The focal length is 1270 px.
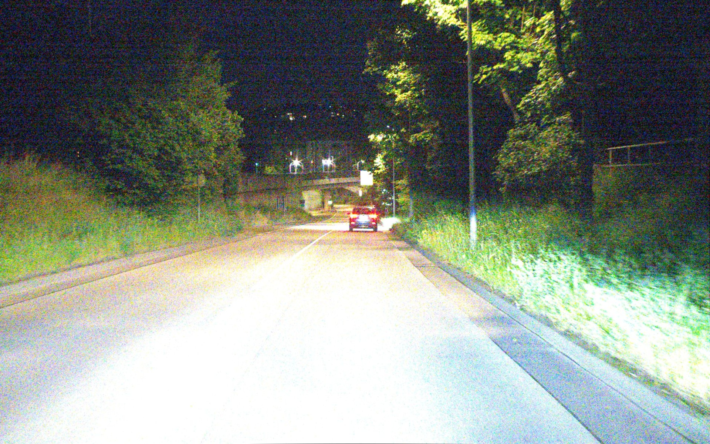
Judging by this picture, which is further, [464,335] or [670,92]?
[670,92]

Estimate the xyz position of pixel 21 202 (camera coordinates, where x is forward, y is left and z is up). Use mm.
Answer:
(29210, 7627, 340)

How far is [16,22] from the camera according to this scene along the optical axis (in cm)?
7647

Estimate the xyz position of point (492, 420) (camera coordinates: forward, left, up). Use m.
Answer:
(8.86, -0.98, -1.41)

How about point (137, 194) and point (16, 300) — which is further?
point (137, 194)

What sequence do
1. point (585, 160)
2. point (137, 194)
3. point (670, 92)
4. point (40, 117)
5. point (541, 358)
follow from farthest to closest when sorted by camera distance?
point (40, 117) > point (137, 194) > point (670, 92) > point (585, 160) > point (541, 358)

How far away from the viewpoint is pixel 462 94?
43034 mm

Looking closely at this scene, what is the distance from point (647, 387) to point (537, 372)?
1.95 metres

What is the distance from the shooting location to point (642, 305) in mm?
10284

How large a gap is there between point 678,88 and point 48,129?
46.5m

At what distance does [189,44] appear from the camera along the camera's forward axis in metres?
48.8

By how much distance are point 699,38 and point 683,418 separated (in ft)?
29.3

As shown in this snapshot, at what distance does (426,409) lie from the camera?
30.6ft

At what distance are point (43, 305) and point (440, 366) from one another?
850cm

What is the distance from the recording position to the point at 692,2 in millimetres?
15606

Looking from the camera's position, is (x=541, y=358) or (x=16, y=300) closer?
(x=541, y=358)

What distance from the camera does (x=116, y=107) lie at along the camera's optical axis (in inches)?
1720

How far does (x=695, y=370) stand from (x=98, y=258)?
19.8 meters

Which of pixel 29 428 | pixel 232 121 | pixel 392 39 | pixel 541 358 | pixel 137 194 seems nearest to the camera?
pixel 29 428

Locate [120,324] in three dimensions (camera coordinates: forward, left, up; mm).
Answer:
(15677, 2874, -1313)

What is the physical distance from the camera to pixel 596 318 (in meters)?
12.2

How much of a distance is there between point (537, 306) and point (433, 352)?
308 centimetres

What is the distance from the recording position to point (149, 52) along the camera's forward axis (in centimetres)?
4933
